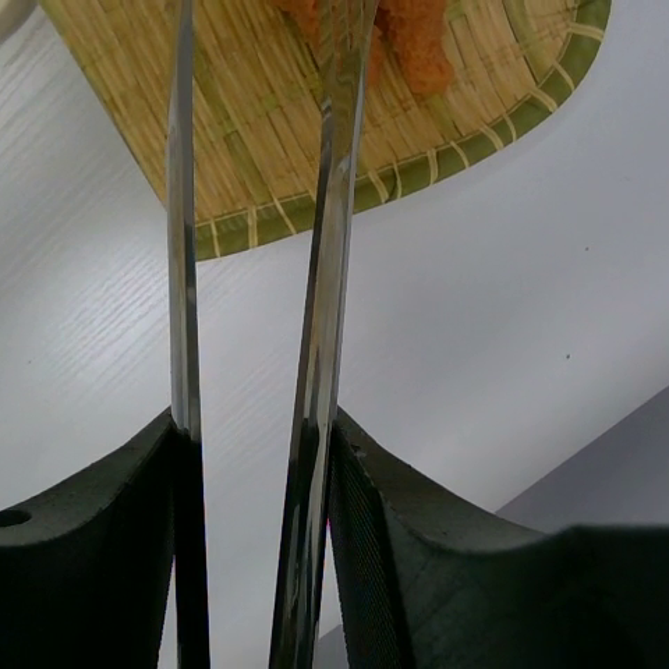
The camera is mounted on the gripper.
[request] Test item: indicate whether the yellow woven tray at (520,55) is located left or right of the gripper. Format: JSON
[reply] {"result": "right"}
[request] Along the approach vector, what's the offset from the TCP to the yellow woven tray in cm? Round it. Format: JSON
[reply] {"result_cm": 16}
